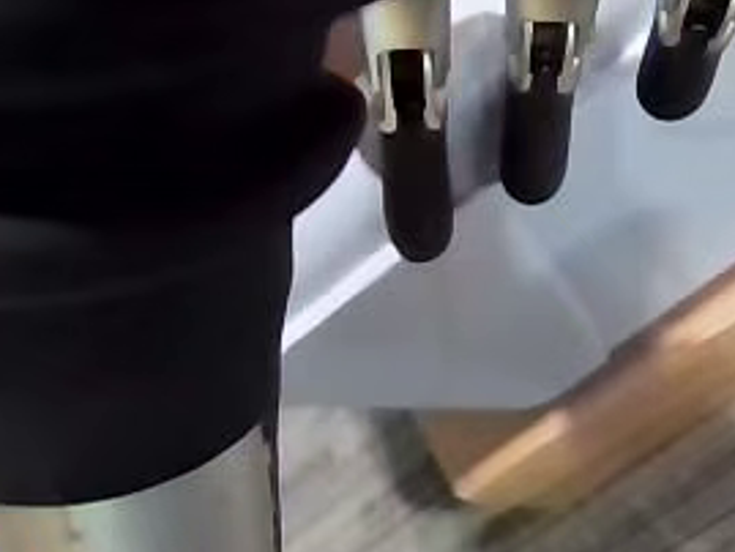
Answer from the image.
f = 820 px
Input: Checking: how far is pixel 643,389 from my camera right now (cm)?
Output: 44.1 centimetres.
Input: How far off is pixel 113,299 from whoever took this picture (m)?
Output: 0.057 metres.
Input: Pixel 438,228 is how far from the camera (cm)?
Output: 14.1 centimetres.
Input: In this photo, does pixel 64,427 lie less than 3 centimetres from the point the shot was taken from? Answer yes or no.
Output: No.
